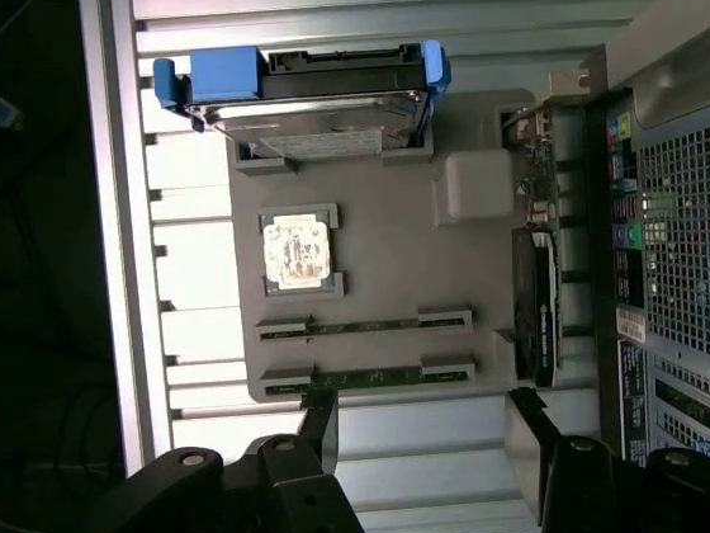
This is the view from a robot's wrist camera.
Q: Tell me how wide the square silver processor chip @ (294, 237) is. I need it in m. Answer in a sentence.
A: I'd estimate 0.042 m.
